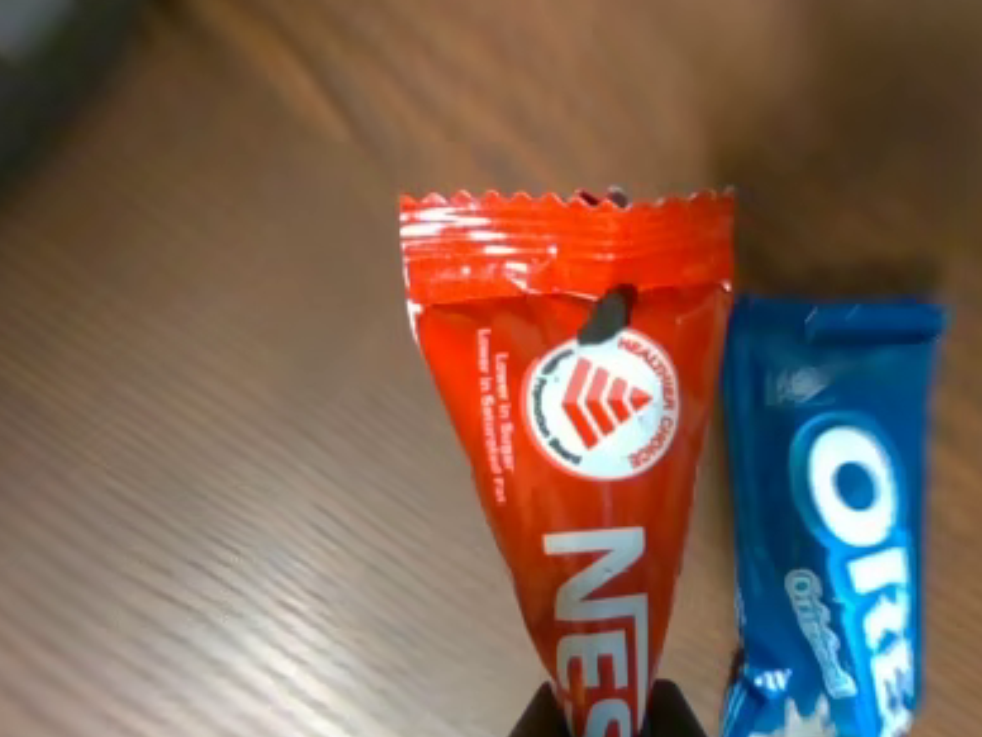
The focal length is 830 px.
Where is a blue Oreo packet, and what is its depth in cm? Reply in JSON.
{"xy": [831, 360], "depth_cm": 21.1}
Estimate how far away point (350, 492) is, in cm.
22.8
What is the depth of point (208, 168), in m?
0.224
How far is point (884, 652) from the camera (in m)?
0.214
